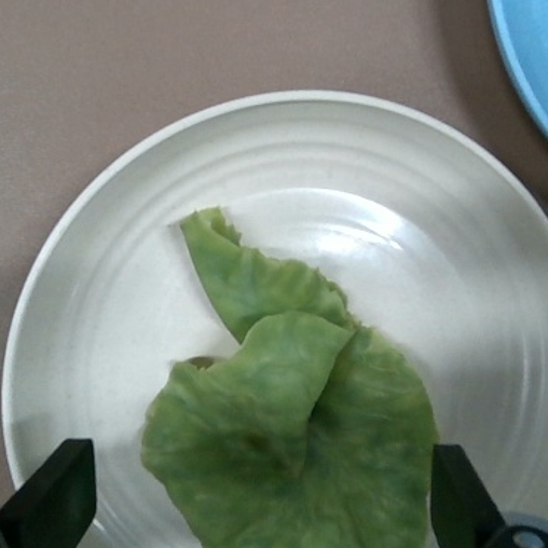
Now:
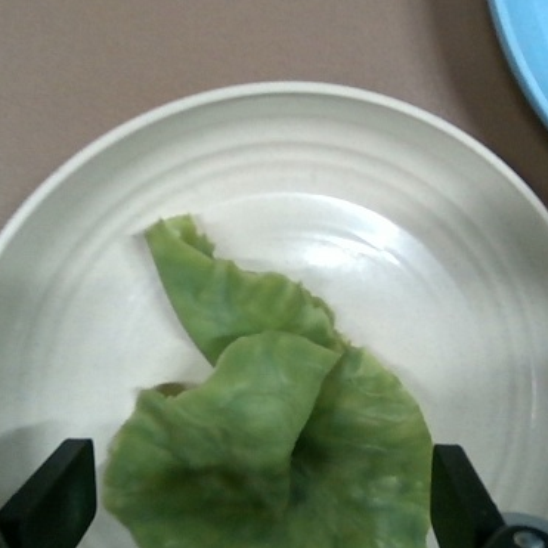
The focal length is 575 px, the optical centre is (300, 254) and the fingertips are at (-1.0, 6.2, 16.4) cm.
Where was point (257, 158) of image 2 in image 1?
[280, 157]
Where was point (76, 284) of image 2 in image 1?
[118, 268]
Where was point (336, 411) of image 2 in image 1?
[347, 383]
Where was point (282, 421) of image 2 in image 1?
[301, 390]
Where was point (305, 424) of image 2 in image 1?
[320, 394]
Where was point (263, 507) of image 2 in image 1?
[282, 466]
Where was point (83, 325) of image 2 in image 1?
[124, 305]
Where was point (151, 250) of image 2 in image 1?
[185, 238]
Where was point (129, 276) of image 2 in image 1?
[165, 261]
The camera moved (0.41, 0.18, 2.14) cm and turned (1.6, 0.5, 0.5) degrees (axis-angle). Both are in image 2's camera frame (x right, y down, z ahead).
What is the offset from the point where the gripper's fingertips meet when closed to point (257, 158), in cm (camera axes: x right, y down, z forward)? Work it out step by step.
In image 1: (280, 157)
Lens distortion: small
Corrected for the turn = (280, 157) rotated by (-1.6, -0.5, -0.5) degrees = (274, 174)
Shift in x = 274 - 257 = 17 px
Pixels from centre = 274 - 300 = -26 px
Depth = (focal length * move right - pixels from centre * move ahead) / shift = (575 * 0.41 - (-26) * 2.14) / 17 = (235.75 - (-55.64)) / 17 = 291.39 / 17 = 17.1 cm
Right of the camera = (x - centre x) * depth / focal length = (257 - 300) * 17.1 / 575 = -1.3 cm
Down from the camera = (y - centre y) * depth / focal length = (158 - 254) * 17.1 / 575 = -2.9 cm
Offset = (right, down, depth) - fingertips = (-1.3, -2.9, 17.1) - (-1.0, 6.2, 16.4) = (-0.3, -9.1, 0.7) cm
Between the fingers? no
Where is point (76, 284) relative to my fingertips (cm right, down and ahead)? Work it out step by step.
In image 1: (118, 268)
Lens distortion: small
Corrected for the turn = (118, 268) rotated by (-1.6, -0.5, -0.5) degrees = (112, 286)
Shift in x = 112 - 76 = 36 px
Pixels from centre = 112 - 300 = -188 px
Depth = (focal length * move right - pixels from centre * move ahead) / shift = (575 * 0.41 - (-188) * 2.14) / 36 = (235.75 - (-402.32)) / 36 = 638.07 / 36 = 17.7 cm
Right of the camera = (x - centre x) * depth / focal length = (76 - 300) * 17.7 / 575 = -6.9 cm
Down from the camera = (y - centre y) * depth / focal length = (284 - 254) * 17.7 / 575 = 0.9 cm
Offset = (right, down, depth) - fingertips = (-6.9, 0.9, 17.7) - (-1.0, 6.2, 16.4) = (-5.9, -5.3, 1.3) cm
Between the fingers? no
